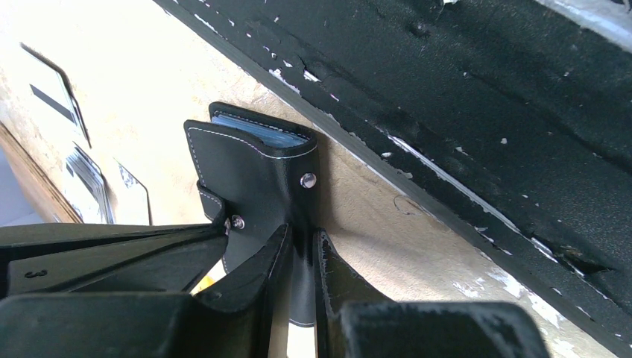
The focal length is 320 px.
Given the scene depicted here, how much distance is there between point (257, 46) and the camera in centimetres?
12.5

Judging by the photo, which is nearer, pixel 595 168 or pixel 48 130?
pixel 595 168

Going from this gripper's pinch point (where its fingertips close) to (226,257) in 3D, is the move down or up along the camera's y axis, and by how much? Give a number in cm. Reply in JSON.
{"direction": "down", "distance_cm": 2.2}

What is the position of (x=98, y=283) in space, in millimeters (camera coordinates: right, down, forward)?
(-77, 35, 110)

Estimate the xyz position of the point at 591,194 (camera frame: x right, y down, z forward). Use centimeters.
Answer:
(6.8, 0.3, 8.0)

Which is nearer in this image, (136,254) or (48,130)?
(136,254)

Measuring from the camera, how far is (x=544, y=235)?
9.2 centimetres

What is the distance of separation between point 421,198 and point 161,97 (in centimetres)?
16.3

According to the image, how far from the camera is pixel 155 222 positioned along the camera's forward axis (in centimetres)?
29.4

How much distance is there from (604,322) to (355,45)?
0.363 feet

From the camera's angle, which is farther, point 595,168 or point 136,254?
point 136,254

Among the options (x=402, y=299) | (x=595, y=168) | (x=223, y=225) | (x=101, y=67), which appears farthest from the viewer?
(x=101, y=67)

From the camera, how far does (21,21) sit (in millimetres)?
272

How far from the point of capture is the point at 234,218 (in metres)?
0.169

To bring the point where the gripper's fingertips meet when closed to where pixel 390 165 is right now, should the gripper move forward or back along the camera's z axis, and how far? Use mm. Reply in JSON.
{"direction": "back", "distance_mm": 34}

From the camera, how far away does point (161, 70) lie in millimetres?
179

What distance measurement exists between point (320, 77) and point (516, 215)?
0.254 ft

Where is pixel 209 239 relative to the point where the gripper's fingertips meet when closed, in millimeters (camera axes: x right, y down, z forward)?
(-45, 3, 3)

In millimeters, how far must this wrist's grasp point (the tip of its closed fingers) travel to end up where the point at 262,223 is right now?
22

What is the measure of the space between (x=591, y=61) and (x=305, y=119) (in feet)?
0.295

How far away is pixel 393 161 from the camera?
0.111 metres

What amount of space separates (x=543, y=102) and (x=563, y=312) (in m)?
0.069

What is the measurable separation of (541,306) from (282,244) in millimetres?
90

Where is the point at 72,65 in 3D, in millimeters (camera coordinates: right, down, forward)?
(-196, -92, 250)

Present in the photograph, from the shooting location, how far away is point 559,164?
0.266 feet

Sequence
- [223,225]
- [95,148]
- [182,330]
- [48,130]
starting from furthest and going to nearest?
[48,130] → [95,148] → [223,225] → [182,330]

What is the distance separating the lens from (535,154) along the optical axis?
0.084 m
